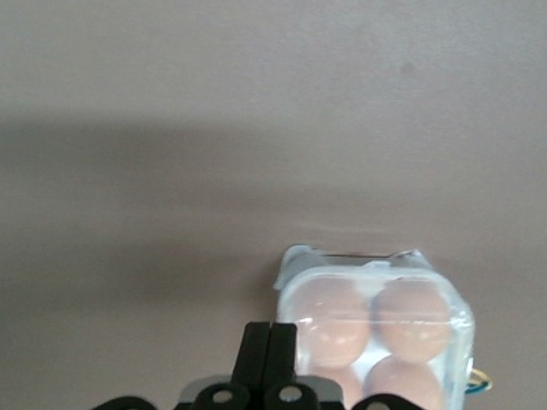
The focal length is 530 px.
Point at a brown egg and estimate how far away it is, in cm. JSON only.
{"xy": [411, 311], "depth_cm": 27.2}
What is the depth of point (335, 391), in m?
0.185
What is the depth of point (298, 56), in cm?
30.2
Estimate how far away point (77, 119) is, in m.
0.292
